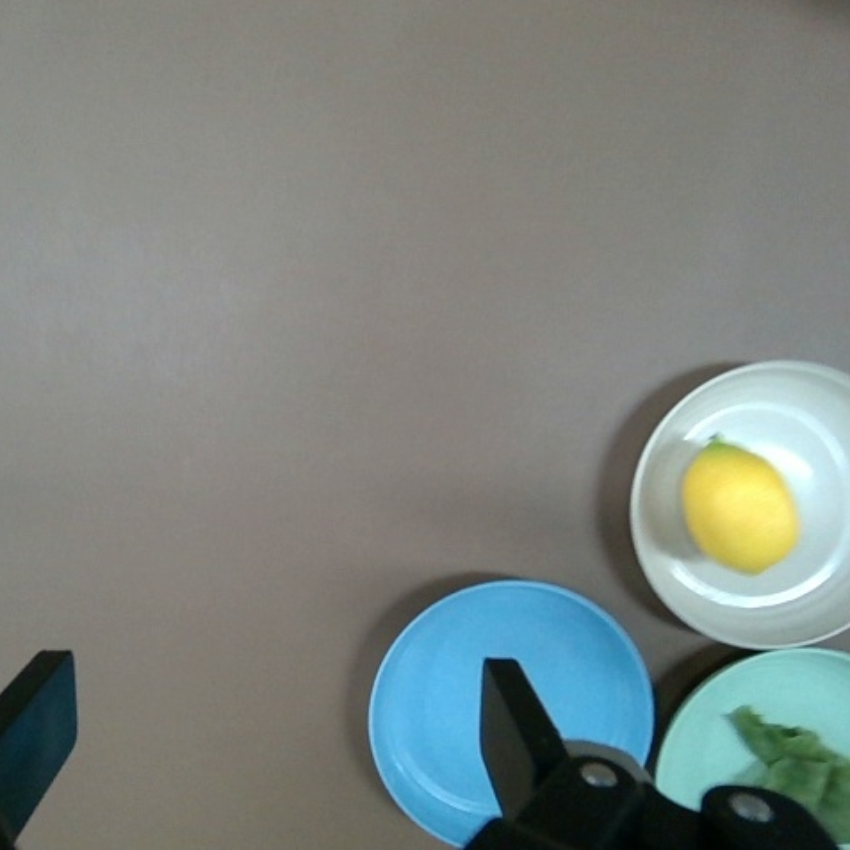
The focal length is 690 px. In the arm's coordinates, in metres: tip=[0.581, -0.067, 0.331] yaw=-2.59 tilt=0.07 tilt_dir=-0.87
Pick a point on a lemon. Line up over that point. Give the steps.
Lemon: pixel (738, 503)
Spot straight below the gripper: (314, 508)
Offset right in the image ≈ 0.273 m
Offset up in the image ≈ 0.006 m
Image right, in the arm's axes = (cos(yaw), sin(yaw)) = (cos(-2.59), sin(-2.59)) = (-0.852, -0.524)
Image up, in the arm's axes = (-sin(yaw), cos(yaw)) = (0.524, -0.852)
Move = offset right × image right + offset up × image up = 0.273 × (-0.852, -0.524) + 0.006 × (0.524, -0.852) = (-0.229, -0.148) m
Goal = tip + move = (0.581, -0.067) + (-0.229, -0.148) = (0.352, -0.215) m
Distance to move = √((-0.229)² + (-0.148)²) = 0.273 m
Lined up already (within 0.02 m)? 0.273 ≥ 0.02, so no
